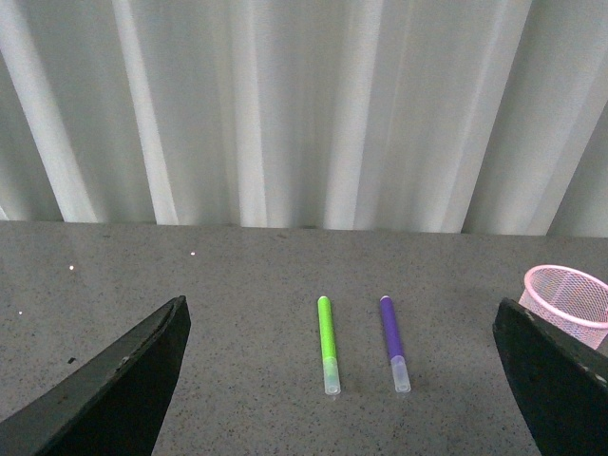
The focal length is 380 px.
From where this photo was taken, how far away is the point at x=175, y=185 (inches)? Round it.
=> Roughly 24 inches.
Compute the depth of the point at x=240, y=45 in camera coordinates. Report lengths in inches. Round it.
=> About 19 inches.
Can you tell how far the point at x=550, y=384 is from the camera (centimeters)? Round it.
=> 8 centimeters or so.
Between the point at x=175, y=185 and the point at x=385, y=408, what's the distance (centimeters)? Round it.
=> Estimated: 44 centimeters.
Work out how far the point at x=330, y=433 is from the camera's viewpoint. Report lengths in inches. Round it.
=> About 13 inches from the camera.
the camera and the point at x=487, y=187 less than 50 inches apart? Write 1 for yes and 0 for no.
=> 1
